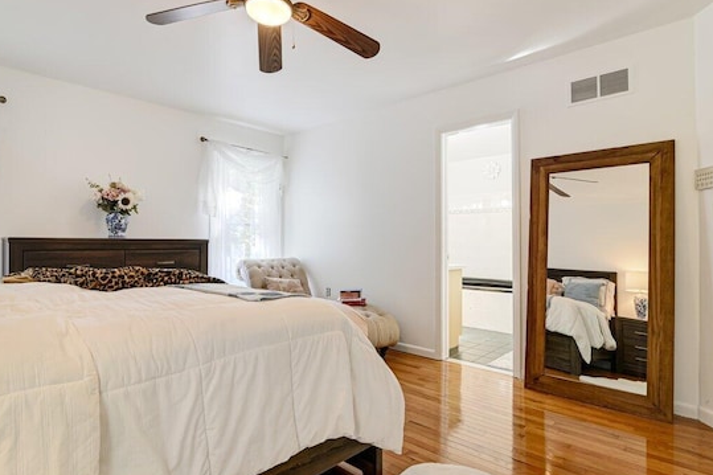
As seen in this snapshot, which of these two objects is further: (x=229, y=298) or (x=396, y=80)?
(x=396, y=80)

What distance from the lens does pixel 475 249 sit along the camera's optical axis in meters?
6.24

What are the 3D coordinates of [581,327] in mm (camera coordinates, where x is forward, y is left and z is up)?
(3014, -1668, -670)

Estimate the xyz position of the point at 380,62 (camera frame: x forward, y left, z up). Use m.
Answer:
(3.20, -0.19, 1.39)

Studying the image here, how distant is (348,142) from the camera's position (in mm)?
4601

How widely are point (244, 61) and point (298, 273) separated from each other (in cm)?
252

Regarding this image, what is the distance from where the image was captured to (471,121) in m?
3.65

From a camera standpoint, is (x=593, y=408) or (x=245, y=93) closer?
(x=593, y=408)

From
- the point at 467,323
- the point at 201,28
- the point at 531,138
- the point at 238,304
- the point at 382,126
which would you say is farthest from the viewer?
the point at 467,323

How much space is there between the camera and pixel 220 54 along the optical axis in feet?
9.92

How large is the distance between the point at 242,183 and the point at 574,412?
13.0 ft

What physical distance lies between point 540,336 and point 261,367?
8.29 ft

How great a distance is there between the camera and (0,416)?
84 cm

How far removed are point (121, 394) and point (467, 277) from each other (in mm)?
5705

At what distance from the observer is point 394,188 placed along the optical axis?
4.17 metres

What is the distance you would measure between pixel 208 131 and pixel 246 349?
12.4ft

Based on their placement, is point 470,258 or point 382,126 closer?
point 382,126

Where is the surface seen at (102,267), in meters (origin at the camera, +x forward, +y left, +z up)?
(3.24, 2.12, -0.25)

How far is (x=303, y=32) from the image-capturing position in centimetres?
270

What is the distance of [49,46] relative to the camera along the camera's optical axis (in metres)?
2.83

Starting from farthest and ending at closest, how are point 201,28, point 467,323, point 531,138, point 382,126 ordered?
1. point 467,323
2. point 382,126
3. point 531,138
4. point 201,28

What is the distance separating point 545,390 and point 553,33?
259cm

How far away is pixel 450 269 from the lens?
430cm
